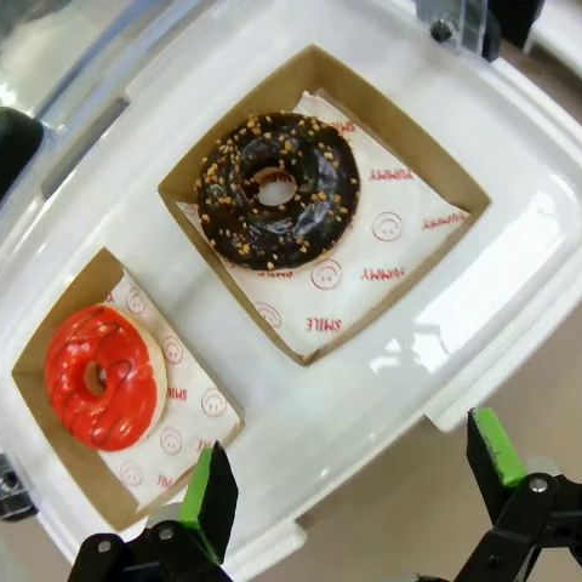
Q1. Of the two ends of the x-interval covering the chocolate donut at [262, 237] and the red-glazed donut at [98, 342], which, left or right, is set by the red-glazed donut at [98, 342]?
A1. left

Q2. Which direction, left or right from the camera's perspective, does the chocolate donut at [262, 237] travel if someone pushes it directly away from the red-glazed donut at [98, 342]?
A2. right

